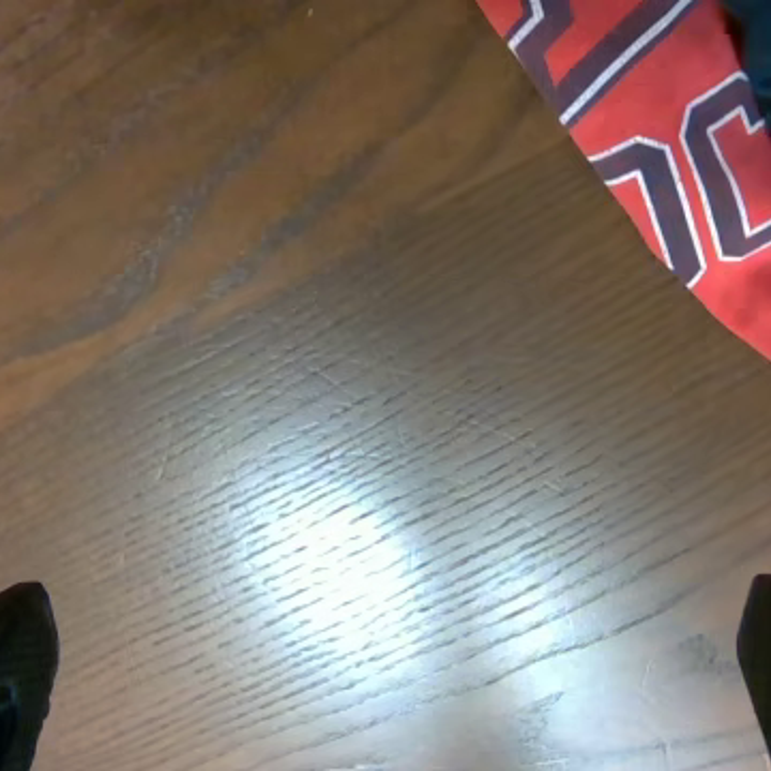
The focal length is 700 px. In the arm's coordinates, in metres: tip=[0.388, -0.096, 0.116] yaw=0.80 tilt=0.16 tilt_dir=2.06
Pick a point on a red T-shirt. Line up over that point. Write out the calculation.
Red T-shirt: at (628, 61)
Spot straight below the gripper: (374, 382)
Offset right in the image ≈ 0.065 m
Offset up in the image ≈ 0.091 m
Image right, in the arm's axes = (cos(yaw), sin(yaw)) = (cos(0.80), sin(0.80)) = (0.697, 0.717)
Image up, in the arm's axes = (-sin(yaw), cos(yaw)) = (-0.717, 0.697)
Move = offset right × image right + offset up × image up = 0.065 × (0.697, 0.717) + 0.091 × (-0.717, 0.697) = (-0.020, 0.110) m
Goal = tip + move = (0.388, -0.096) + (-0.020, 0.110) = (0.368, 0.014) m
Distance to move = √((-0.020)² + 0.110²) = 0.112 m
Lined up to begin with (within 0.02 m)? 0.112 ≥ 0.02, so no
